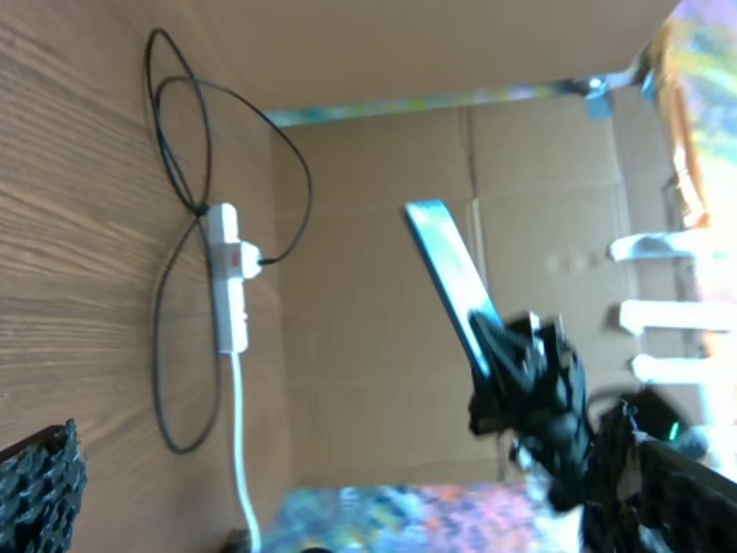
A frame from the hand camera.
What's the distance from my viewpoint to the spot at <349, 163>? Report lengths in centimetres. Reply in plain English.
The spot at <349, 163> has a depth from the camera of 112.5 cm.
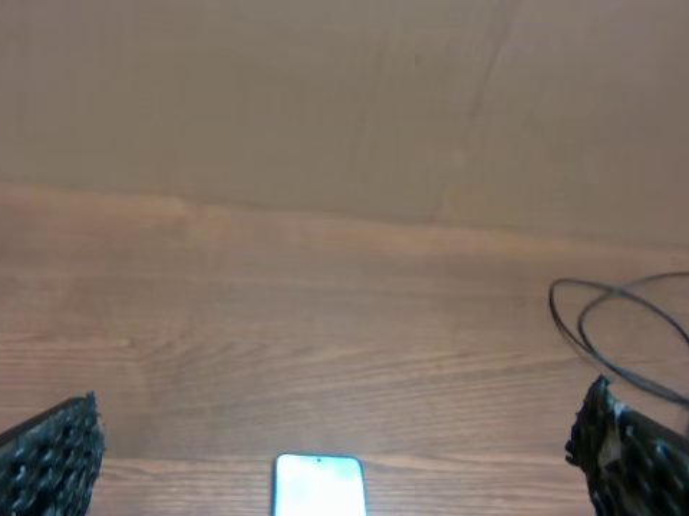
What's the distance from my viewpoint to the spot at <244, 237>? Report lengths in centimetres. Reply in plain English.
The spot at <244, 237> has a depth from the camera of 60.8 cm.
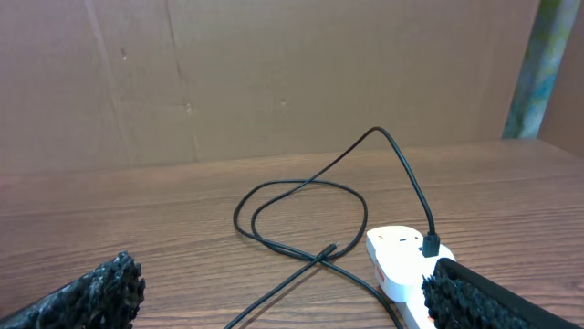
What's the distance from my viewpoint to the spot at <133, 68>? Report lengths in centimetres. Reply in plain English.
The spot at <133, 68> has a depth from the camera of 55.9 cm.
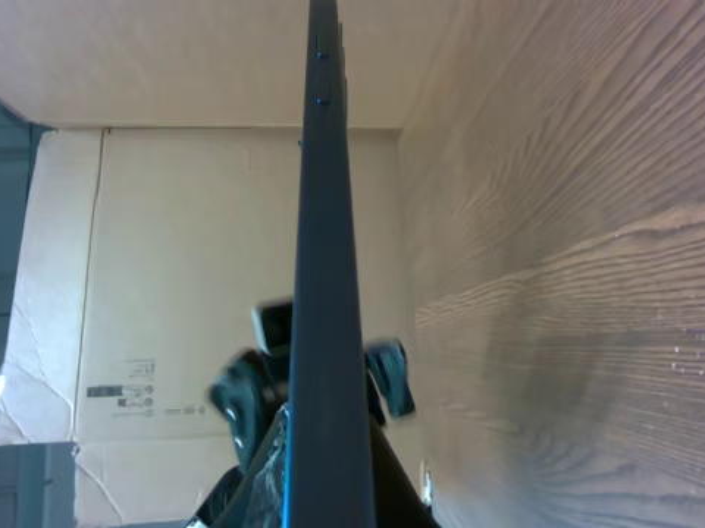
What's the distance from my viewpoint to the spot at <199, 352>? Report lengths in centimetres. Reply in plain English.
The spot at <199, 352> has a depth from the camera of 90.2 cm.
